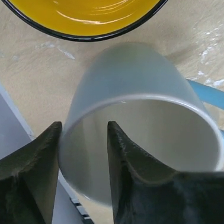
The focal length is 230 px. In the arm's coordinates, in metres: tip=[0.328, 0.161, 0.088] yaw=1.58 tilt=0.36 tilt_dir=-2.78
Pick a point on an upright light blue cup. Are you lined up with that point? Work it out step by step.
Upright light blue cup: pixel (142, 98)
Going straight down, the gripper lands at: (85, 126)
Error right in the picture ≈ 0.031 m
Error up in the picture ≈ 0.044 m
Picture right, in the arm's axes = (cos(yaw), sin(yaw)) = (cos(1.58), sin(1.58)) = (-0.009, 1.000)
Picture up, in the arm's axes = (-sin(yaw), cos(yaw)) = (-1.000, -0.009)
Move = error right × picture right + error up × picture up = 0.031 × (-0.009, 1.000) + 0.044 × (-1.000, -0.009) = (-0.044, 0.031) m
Target = tip + move = (0.328, 0.161) + (-0.044, 0.031) = (0.284, 0.192) m
Distance to move = √((-0.044)² + 0.031²) = 0.054 m
Lined up (within 0.02 m)? 0.054 ≥ 0.02, so no
